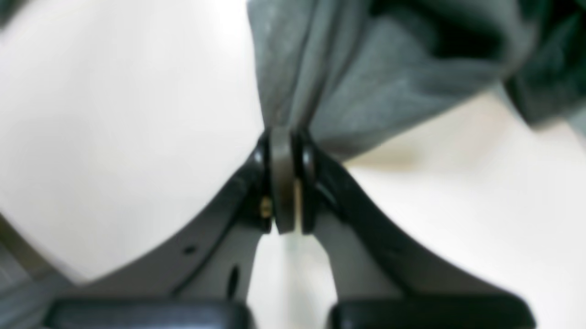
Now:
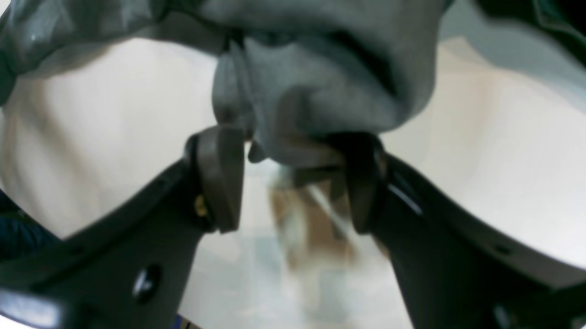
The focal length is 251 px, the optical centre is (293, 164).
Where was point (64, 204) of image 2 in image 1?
[63, 220]
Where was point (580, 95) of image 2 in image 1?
out of view
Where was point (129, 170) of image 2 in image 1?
[178, 209]
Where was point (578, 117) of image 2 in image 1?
out of view
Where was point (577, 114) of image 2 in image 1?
out of view
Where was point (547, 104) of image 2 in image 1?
out of view
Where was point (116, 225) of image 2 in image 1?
on the gripper
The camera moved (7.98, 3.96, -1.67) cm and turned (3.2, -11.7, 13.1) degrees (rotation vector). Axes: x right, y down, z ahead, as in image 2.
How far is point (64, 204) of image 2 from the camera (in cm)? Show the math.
In image 1: (63, 220)
Lens distortion: small
Corrected for the turn = (63, 220) rotated by (-3.2, 11.7, -13.1) degrees = (157, 265)
Shift in x = 157 - 64 = 93 px
Pixels from centre = 157 - 293 = -136 px
Depth = (focal length * move right - pixels from centre * move ahead) / shift = (251 * 7.98 - (-136) * (-1.67)) / 93 = (2002.98 - 227.12) / 93 = 1775.86 / 93 = 19.1 cm
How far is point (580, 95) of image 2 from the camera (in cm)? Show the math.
In image 1: out of view, so can't triangulate
Estimated depth ~ 8.4 cm
